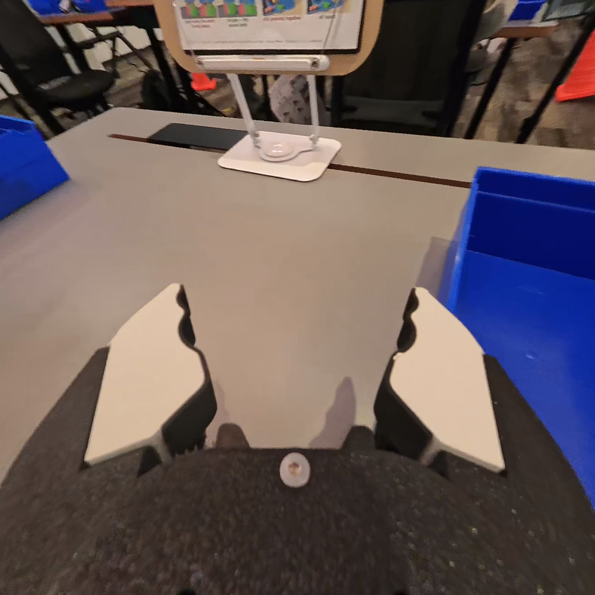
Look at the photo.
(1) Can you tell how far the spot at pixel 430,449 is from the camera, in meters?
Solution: 0.058
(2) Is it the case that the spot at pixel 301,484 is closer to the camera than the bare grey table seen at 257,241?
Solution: yes
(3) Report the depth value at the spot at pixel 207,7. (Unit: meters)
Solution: 0.360
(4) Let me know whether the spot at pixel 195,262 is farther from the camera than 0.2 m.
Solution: yes
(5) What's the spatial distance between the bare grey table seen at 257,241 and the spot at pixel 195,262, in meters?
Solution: 0.095
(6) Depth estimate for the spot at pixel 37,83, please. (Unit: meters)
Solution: 1.852
